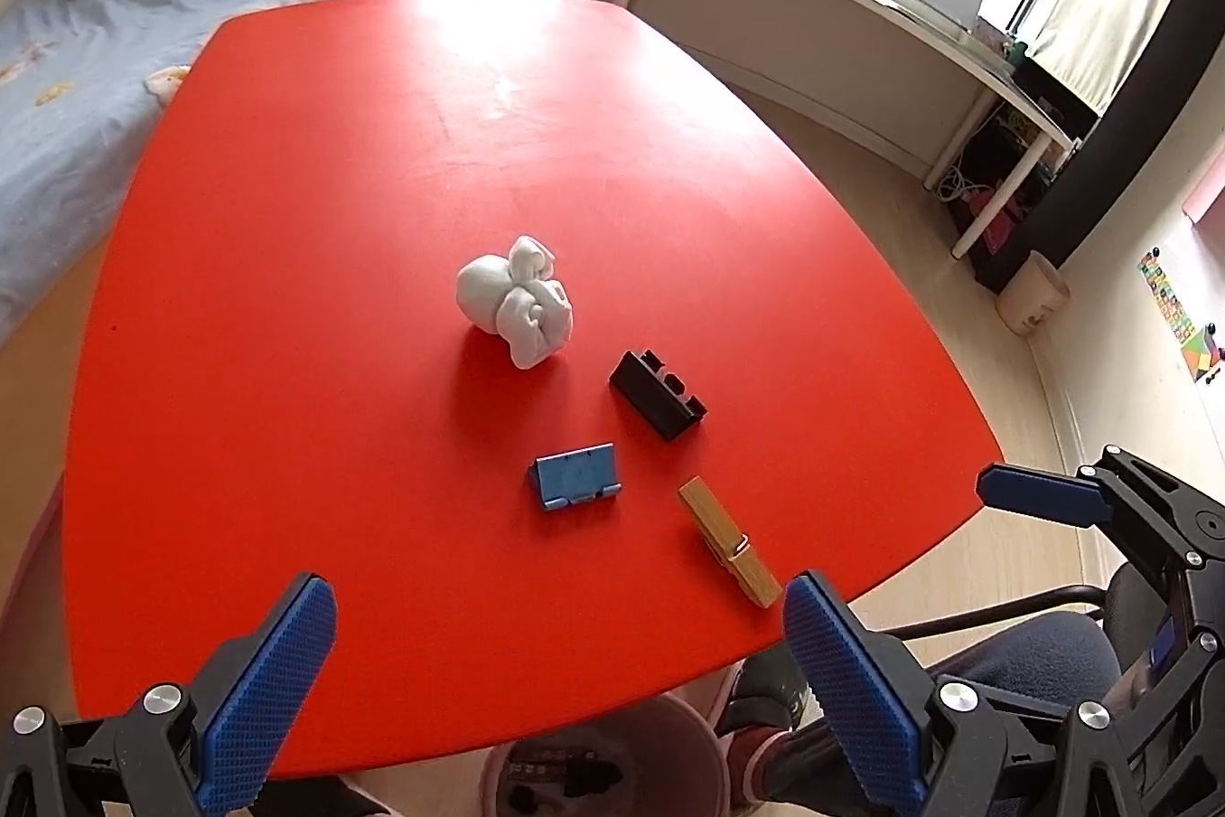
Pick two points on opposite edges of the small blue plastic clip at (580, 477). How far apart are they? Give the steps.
Real span ≈ 3.3 cm
Endpoints: (533, 487), (616, 470)
Apparent span = √((616 − 533)² + (487 − 470)²) = 85 px
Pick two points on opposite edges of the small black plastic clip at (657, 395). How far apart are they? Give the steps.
Real span ≈ 4.2 cm
Endpoints: (621, 358), (689, 428)
Apparent span = √((689 − 621)² + (428 − 358)²) = 98 px
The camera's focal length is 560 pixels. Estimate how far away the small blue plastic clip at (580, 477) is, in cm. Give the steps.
Depth = focal length × real span ÷ apparent span = 560 × 3.3 ÷ 85 = 21.7 cm
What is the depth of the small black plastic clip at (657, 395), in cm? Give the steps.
Depth = focal length × real span ÷ apparent span = 560 × 4.2 ÷ 98 = 24.0 cm
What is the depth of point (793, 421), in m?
0.259
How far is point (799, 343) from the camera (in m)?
0.290
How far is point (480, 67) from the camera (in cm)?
39.9
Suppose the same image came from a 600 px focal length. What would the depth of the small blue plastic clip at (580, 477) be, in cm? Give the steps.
Depth = focal length × real span ÷ apparent span = 600 × 3.3 ÷ 85 = 23.3 cm
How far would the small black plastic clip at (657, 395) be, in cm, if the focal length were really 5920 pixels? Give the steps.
Depth = focal length × real span ÷ apparent span = 5920 × 4.2 ÷ 98 = 253.7 cm
